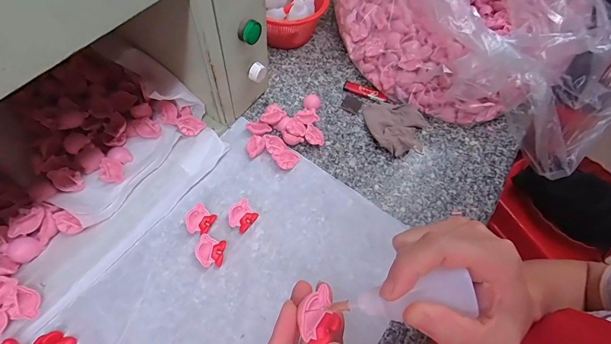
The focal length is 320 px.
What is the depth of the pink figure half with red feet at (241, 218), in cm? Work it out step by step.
Edge pixels: (249, 205), (230, 226)
Physical size ≈ 3.6 cm
Apparent size = √((249 − 230)² + (226 − 205)²) = 28 px
Depth = focal length × physical size / apparent size = 320 × 3.6 / 28 = 41.1 cm
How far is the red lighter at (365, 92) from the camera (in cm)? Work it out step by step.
Edge pixels: (344, 85), (387, 99)
Physical size ≈ 7.7 cm
Apparent size = √((387 − 344)² + (99 − 85)²) = 45 px
Depth = focal length × physical size / apparent size = 320 × 7.7 / 45 = 54.8 cm
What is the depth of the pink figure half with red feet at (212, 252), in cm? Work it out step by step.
Edge pixels: (206, 233), (206, 268)
Physical size ≈ 4.2 cm
Apparent size = 268 − 233 = 35 px
Depth = focal length × physical size / apparent size = 320 × 4.2 / 35 = 38.4 cm
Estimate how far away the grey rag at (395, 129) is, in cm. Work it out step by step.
Edge pixels: (369, 103), (403, 153)
Physical size ≈ 9.5 cm
Apparent size = √((403 − 369)² + (153 − 103)²) = 60 px
Depth = focal length × physical size / apparent size = 320 × 9.5 / 60 = 50.7 cm
